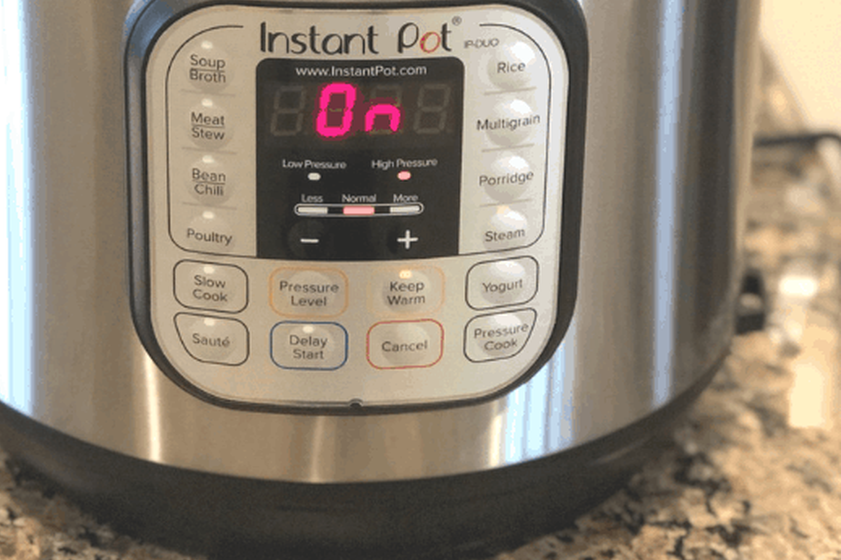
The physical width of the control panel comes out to 128mm.
